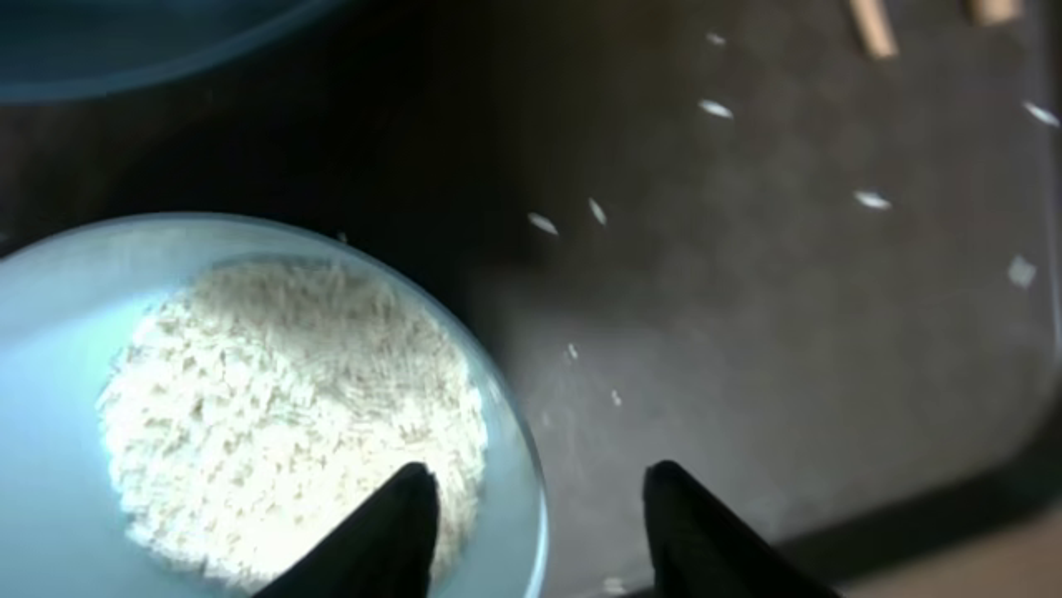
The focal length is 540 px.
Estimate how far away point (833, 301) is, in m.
0.150
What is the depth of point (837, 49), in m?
0.134
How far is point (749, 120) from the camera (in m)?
0.137
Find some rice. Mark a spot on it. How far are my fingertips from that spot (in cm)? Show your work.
Where the fingertips would meet: at (529, 490), depth: about 9.5 cm
Rice: at (289, 387), depth: about 13.1 cm
Forward = object depth - fingertip depth = 13.1 - 9.5 = 3.6 cm
Right of the fingertips: about -5.9 cm
Down from the fingertips: about -1.2 cm
Distance = sqrt(forward^2 + right^2 + down^2) = sqrt(3.6^2 + (-5.9)^2 + (-1.2)^2) = 7.0 cm
